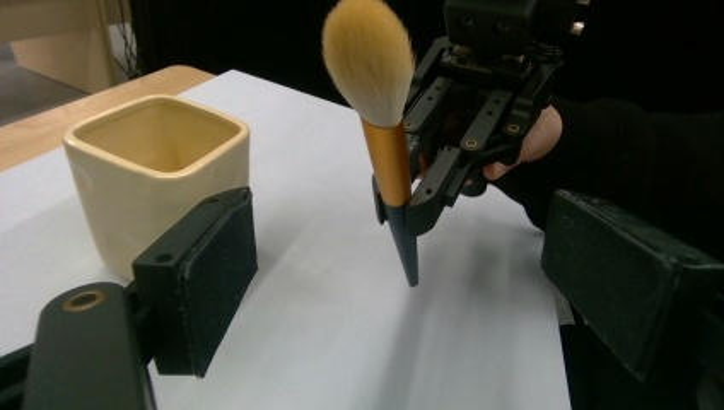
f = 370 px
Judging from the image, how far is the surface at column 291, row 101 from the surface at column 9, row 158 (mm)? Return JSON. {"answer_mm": 318}
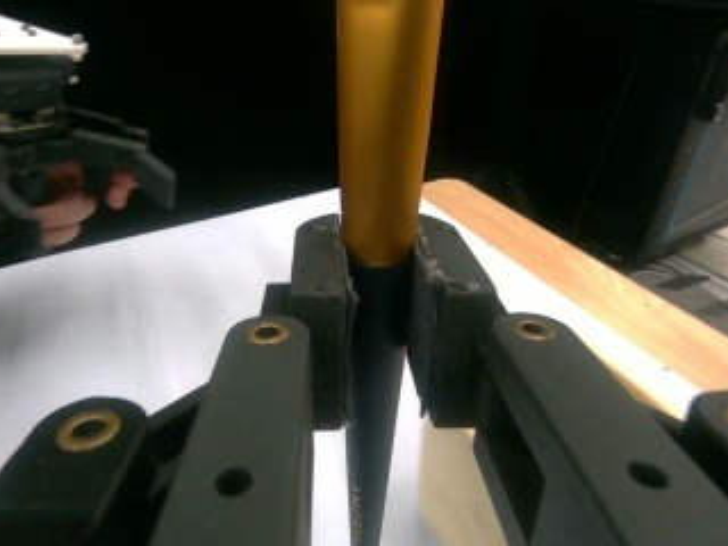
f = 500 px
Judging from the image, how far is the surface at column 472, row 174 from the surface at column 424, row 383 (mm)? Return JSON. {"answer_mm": 1570}
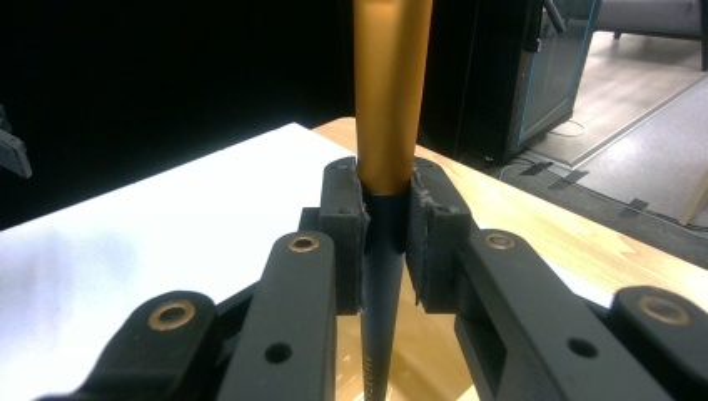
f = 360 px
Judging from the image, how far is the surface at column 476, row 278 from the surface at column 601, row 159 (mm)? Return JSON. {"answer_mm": 1981}
